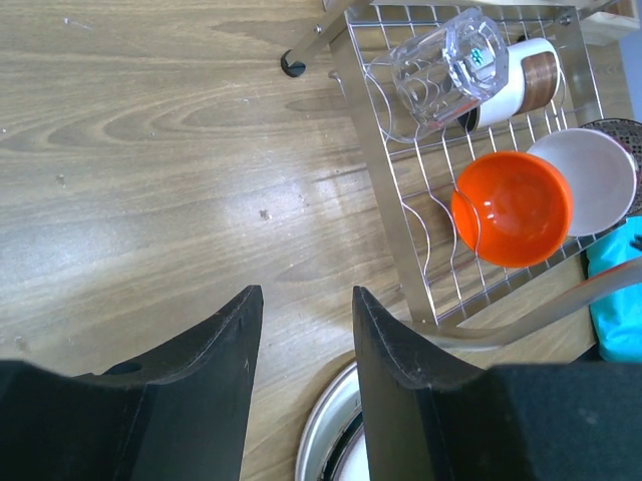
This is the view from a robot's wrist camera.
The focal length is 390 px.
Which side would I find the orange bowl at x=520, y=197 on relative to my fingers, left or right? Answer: right
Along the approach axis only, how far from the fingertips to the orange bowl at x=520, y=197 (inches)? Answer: about 7.4 in
